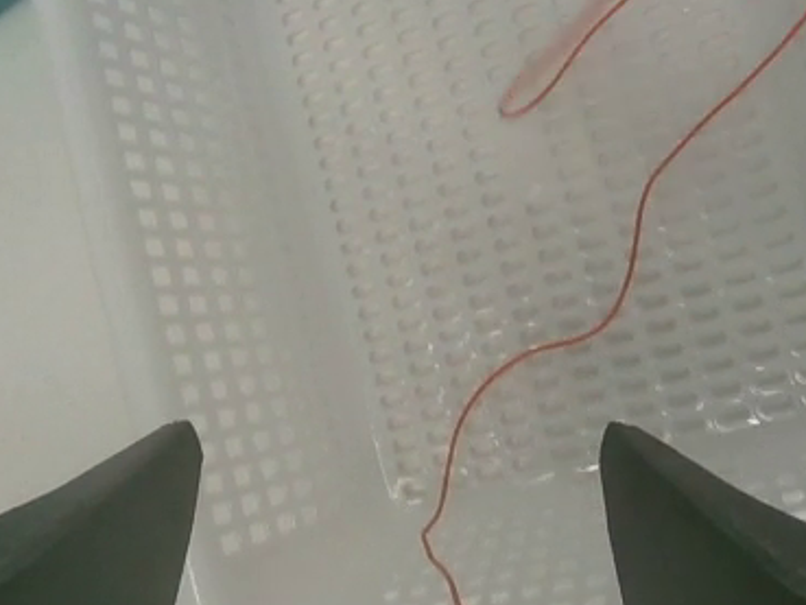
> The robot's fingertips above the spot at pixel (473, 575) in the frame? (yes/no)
yes
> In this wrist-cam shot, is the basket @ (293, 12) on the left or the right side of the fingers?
left
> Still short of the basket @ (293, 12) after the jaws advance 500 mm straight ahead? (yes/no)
no
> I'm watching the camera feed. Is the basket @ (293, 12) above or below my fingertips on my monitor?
above
